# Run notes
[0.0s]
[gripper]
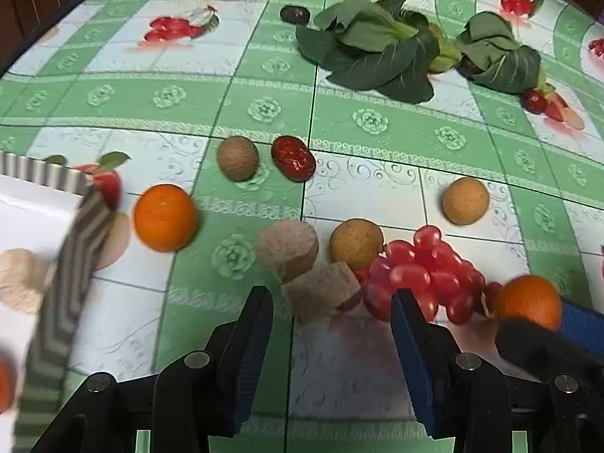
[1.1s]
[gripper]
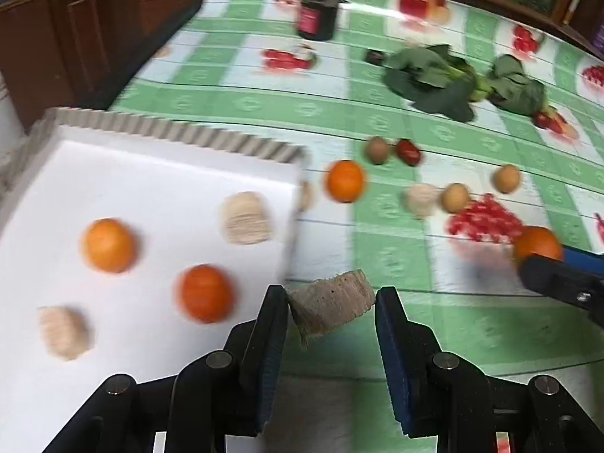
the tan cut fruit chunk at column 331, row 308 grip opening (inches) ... 0.7
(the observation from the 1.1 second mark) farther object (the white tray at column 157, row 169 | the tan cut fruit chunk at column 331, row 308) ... white tray
